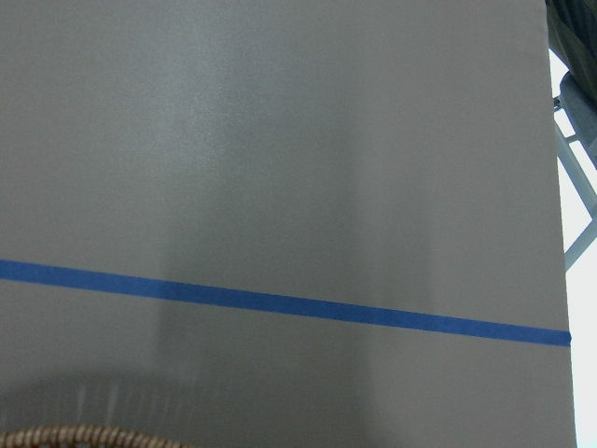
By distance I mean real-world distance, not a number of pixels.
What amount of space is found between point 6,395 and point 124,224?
0.331 feet

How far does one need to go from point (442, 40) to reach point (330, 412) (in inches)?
10.91

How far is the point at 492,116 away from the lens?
322mm

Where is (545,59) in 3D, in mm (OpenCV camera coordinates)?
(201, -133, 350)

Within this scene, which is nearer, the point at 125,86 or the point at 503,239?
the point at 125,86

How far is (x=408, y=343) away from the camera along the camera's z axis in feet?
0.86

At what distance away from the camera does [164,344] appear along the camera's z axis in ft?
0.76

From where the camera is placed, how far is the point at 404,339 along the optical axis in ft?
0.86

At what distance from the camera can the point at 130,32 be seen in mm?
274

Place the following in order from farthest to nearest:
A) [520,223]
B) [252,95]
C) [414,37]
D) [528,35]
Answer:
[528,35] > [414,37] > [520,223] > [252,95]

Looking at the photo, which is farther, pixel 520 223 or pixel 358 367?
pixel 520 223

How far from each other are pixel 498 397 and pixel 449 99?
20.6cm

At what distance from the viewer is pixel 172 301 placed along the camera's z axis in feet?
0.79

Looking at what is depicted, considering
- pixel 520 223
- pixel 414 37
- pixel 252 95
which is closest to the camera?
pixel 252 95

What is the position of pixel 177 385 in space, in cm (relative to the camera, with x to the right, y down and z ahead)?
(-6.4, 8.7, 22.9)

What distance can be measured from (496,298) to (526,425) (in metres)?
0.08

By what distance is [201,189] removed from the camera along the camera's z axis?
259 millimetres

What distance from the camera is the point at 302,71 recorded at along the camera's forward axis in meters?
0.29

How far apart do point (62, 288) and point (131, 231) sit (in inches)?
1.80

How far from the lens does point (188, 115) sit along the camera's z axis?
0.882 ft

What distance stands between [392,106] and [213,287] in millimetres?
175

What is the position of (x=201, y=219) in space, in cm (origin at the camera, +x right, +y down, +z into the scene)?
(-5.7, -0.2, 25.4)

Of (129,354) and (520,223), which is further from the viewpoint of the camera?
(520,223)
